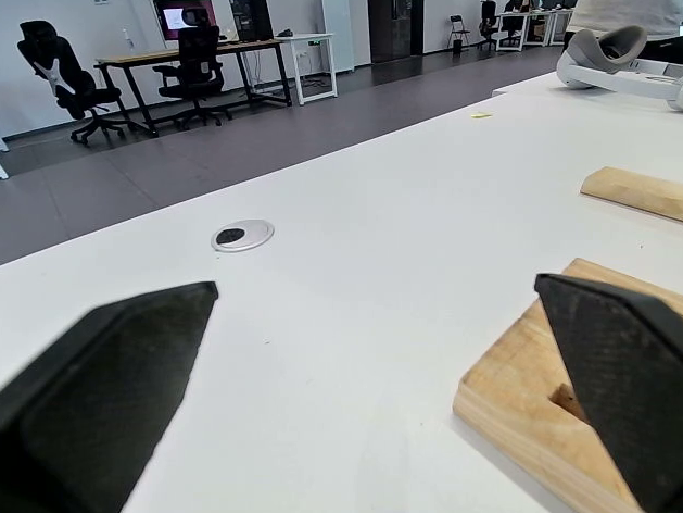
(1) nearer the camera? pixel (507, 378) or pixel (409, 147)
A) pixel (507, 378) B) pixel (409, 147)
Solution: A)
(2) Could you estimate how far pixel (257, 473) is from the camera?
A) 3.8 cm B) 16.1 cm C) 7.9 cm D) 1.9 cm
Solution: B)
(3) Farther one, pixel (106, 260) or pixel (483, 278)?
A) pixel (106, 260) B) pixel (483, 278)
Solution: A)
